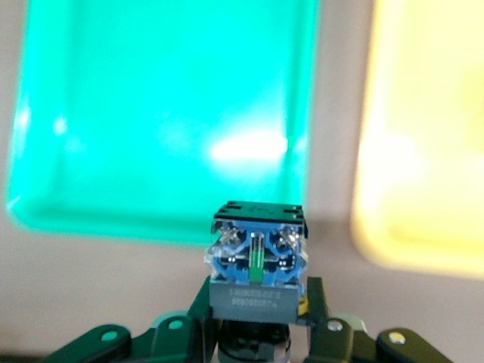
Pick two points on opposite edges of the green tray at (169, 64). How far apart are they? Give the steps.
Physical size ≈ 25.0 cm
Edge pixels: (20, 78), (310, 100)
Size in the image = √((310 − 20)² + (100 − 78)²) = 291 px
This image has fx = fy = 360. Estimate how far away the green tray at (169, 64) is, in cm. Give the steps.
Depth = focal length × physical size / size in the image = 360 × 25.0 / 291 = 30.9 cm
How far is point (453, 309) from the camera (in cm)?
30.8
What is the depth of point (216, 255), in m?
0.131
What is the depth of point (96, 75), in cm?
32.5
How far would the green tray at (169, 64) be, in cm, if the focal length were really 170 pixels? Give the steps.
Depth = focal length × physical size / size in the image = 170 × 25.0 / 291 = 14.6 cm
